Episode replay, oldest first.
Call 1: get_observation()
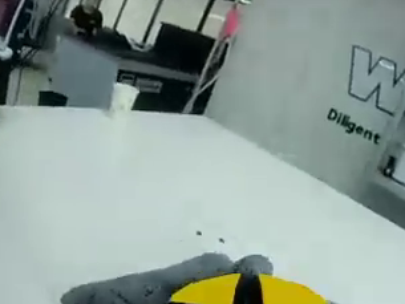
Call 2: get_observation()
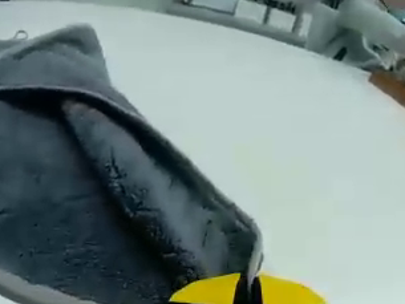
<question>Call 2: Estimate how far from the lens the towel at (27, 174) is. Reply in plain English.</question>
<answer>That's 0.14 m.</answer>
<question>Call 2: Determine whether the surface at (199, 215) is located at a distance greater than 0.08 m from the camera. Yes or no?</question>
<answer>Yes.</answer>
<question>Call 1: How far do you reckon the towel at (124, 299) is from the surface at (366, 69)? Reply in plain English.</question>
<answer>Estimated: 2.59 m.</answer>
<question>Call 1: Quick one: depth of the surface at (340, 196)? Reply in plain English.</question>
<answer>0.78 m from the camera.</answer>
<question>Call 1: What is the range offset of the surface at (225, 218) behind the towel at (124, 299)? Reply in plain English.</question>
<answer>Approximately 0.24 m.</answer>
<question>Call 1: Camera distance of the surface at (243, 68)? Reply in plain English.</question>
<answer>2.65 m.</answer>
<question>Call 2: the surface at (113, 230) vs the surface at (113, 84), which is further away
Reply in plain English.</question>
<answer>The surface at (113, 84) is deeper.</answer>
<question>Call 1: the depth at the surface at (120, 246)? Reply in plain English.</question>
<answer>Approximately 0.31 m.</answer>
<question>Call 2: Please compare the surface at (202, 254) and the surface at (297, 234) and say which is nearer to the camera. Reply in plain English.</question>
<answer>I'd say the surface at (202, 254).</answer>
